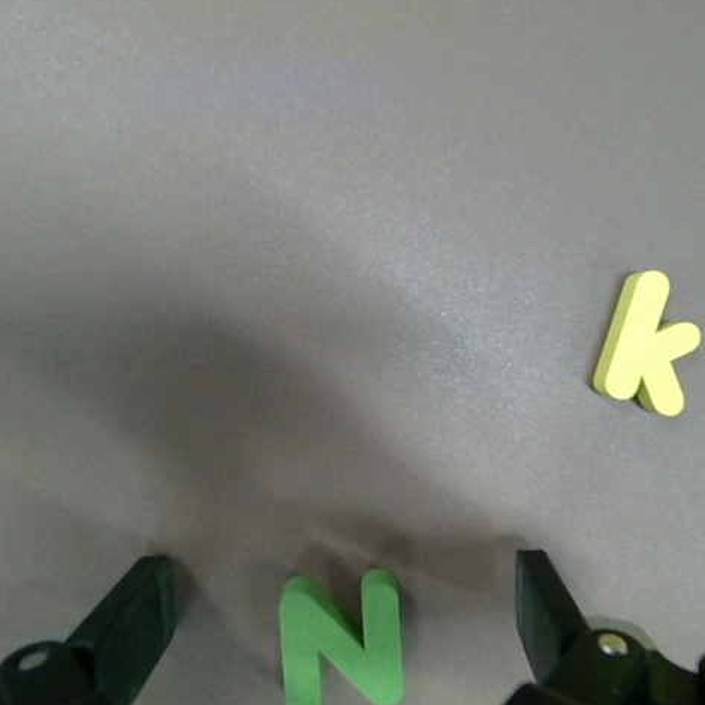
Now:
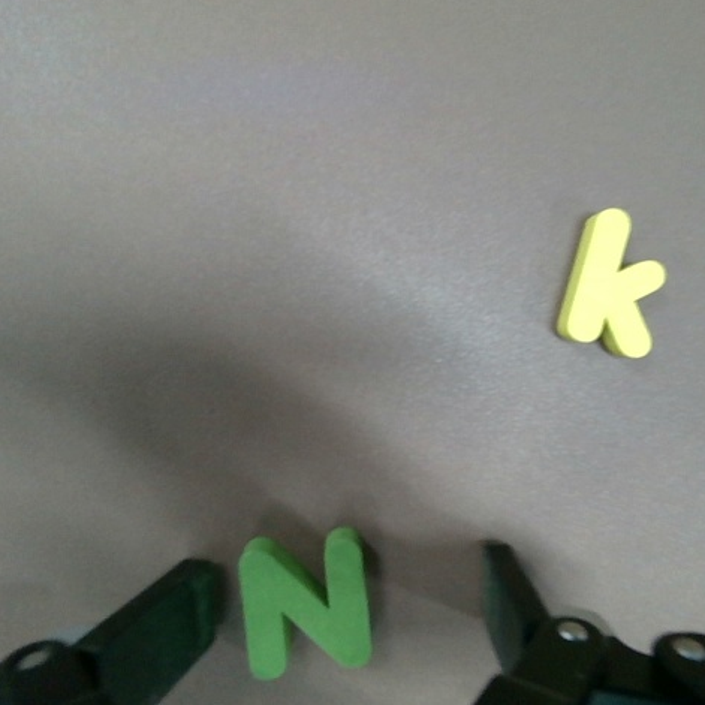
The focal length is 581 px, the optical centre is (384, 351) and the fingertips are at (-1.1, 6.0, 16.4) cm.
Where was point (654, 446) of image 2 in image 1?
[681, 498]
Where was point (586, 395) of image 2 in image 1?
[618, 447]
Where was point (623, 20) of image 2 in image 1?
[669, 82]
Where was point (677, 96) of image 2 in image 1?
out of view
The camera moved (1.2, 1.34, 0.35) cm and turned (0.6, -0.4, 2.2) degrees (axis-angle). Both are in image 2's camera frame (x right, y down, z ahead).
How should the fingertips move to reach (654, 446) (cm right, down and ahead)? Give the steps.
In image 1: (681, 498)
Lens distortion: small
With the camera's turn undone = (681, 498) rotated by (-0.6, 0.4, -2.2) degrees = (693, 493)
Shift in y = 493 - 446 = 47 px
Pixels from centre = 493 - 351 = 142 px
Depth = (focal length · move down - pixels from centre · move ahead) / shift = (581 · 1.34 - 142 · 0.35) / 47 = (778.54 - 49.7) / 47 = 728.84 / 47 = 15.5 cm
Right of the camera = (x - centre x) · depth / focal length = (654 - 384) · 15.5 / 581 = 7.2 cm
Down from the camera = (y - centre y) · depth / focal length = (446 - 351) · 15.5 / 581 = 2.5 cm
From the fingertips = (right, down, depth) - fingertips = (7.2, 2.5, 15.5) - (-1.1, 6.0, 16.4) = (8.3, -3.5, -0.9) cm
Between the fingers? no
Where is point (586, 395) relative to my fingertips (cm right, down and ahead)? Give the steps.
In image 1: (618, 447)
Lens distortion: small
With the camera's turn undone = (618, 447) rotated by (-0.6, 0.4, -2.2) degrees = (627, 444)
Shift in y = 444 - 395 = 49 px
Pixels from centre = 444 - 351 = 93 px
Depth = (focal length · move down - pixels from centre · move ahead) / shift = (581 · 1.34 - 93 · 0.35) / 49 = (778.54 - 32.55) / 49 = 745.99 / 49 = 15.2 cm
Right of the camera = (x - centre x) · depth / focal length = (586 - 384) · 15.2 / 581 = 5.3 cm
Down from the camera = (y - centre y) · depth / focal length = (395 - 351) · 15.2 / 581 = 1.2 cm
From the fingertips = (right, down, depth) - fingertips = (5.3, 1.2, 15.2) - (-1.1, 6.0, 16.4) = (6.4, -4.8, -1.2) cm
Between the fingers? no
